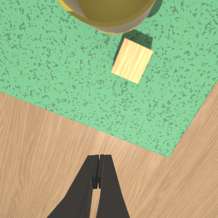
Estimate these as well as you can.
which is deeper the block seen at (132, 61) or point (37, 43)
Format: JSON -> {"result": "point (37, 43)"}
Pick the nearer of point (54, 161) and point (26, 208). Format: JSON -> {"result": "point (54, 161)"}
Looking at this photo, would you say point (164, 203) is nearer to the camera than point (215, 140)? Format: JSON -> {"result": false}
Point (47, 137) — depth? (Unit: centimeters) Format: JSON -> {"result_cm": 125.3}
For this image, determine the depth of point (211, 28). (Unit: centimeters) Format: JSON -> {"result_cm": 18.7}
